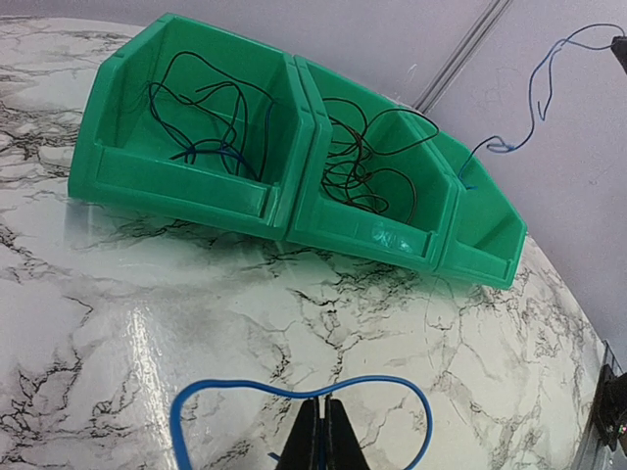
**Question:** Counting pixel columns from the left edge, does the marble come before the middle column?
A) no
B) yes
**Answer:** B

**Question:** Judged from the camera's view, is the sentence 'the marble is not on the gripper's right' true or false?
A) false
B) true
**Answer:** B

